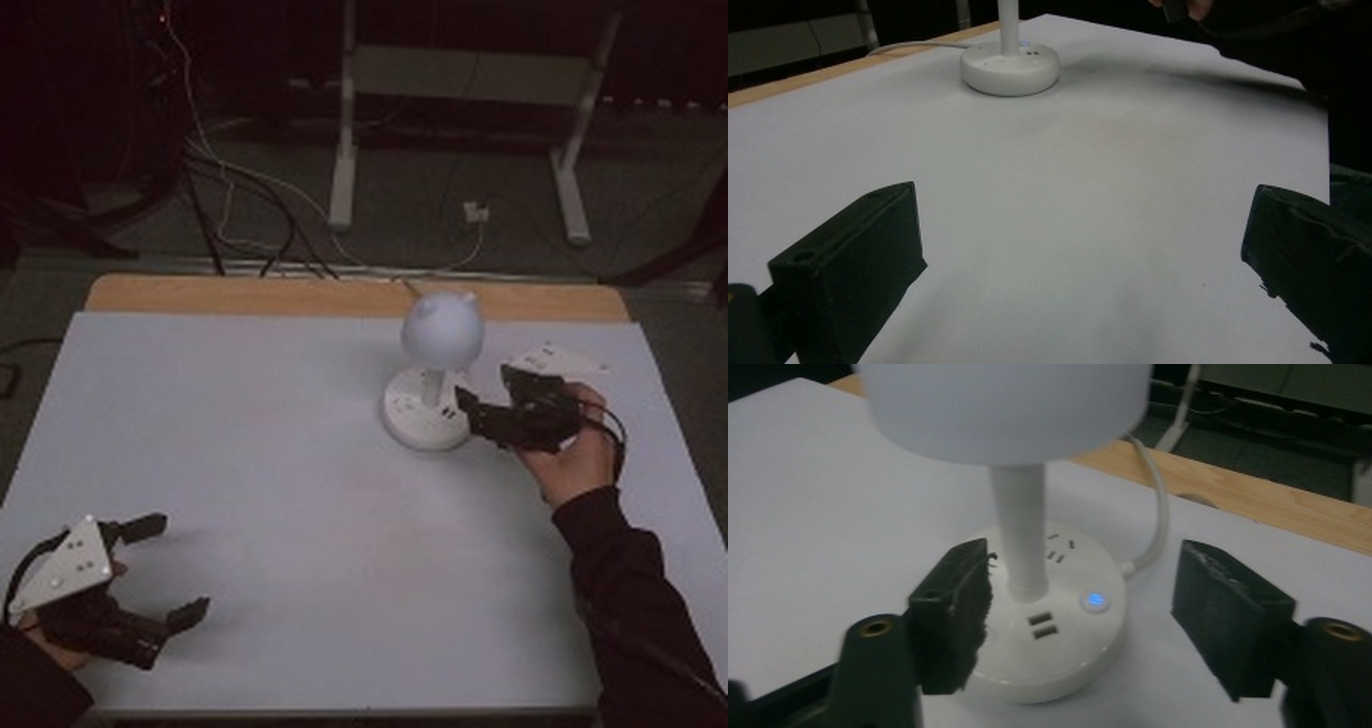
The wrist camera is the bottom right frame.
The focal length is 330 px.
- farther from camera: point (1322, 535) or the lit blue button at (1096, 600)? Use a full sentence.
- In terms of distance to the camera, between point (1322, 535) and the lit blue button at (1096, 600) the larger belongs to point (1322, 535).
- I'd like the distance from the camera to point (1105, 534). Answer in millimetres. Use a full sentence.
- Relative to the camera, point (1105, 534) sits at a depth of 266 millimetres.
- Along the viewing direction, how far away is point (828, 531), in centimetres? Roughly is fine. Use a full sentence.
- Relative to the camera, point (828, 531) sits at a depth of 27 centimetres.
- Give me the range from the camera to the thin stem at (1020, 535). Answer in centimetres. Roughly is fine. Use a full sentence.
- In this image, the depth of the thin stem at (1020, 535) is roughly 15 centimetres.
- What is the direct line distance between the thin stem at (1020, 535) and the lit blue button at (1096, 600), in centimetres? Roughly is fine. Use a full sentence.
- The Euclidean distance from the thin stem at (1020, 535) to the lit blue button at (1096, 600) measures 6 centimetres.
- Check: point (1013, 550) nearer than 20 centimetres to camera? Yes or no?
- yes
